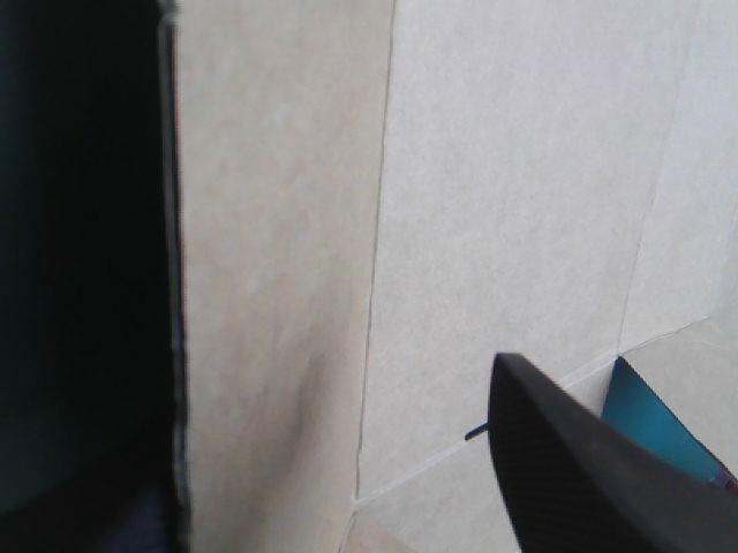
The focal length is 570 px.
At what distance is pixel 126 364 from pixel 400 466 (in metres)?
0.120

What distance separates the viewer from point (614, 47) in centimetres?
22.0

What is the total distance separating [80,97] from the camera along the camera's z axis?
107mm

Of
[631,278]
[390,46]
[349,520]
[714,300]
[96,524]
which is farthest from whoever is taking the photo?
[714,300]

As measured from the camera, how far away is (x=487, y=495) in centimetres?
26.3

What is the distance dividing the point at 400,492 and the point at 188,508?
0.150 meters

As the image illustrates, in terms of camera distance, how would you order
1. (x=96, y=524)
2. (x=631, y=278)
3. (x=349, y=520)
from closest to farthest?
1. (x=96, y=524)
2. (x=349, y=520)
3. (x=631, y=278)

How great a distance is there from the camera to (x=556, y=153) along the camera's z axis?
217 mm

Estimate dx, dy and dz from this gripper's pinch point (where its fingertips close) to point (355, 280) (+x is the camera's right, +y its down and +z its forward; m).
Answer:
(-0.004, -0.023, 0.034)

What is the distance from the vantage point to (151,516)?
70mm

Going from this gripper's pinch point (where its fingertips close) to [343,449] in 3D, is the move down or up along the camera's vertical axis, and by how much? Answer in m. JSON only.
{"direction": "down", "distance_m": 0.029}

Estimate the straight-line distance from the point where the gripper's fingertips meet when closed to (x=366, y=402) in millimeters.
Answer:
72

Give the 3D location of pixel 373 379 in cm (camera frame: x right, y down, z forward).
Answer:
(0.3, 4.3, 18.8)

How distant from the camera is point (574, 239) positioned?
0.245 metres

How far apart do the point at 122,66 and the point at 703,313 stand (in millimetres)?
391

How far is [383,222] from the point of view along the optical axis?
16.9cm

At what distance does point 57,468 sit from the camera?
4.99 inches

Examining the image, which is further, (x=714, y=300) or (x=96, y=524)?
(x=714, y=300)

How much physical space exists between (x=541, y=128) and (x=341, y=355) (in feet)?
0.375

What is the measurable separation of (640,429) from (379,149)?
25.2 centimetres

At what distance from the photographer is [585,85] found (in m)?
0.216

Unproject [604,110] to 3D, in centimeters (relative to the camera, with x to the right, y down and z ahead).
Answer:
(9.6, -5.5, 22.9)

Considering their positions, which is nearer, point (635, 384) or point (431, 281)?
point (431, 281)

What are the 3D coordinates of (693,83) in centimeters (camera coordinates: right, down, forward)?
(15.5, -7.8, 27.2)

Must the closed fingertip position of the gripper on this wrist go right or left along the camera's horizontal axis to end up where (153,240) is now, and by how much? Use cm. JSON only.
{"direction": "left", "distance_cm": 4.7}

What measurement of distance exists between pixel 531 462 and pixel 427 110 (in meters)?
0.106
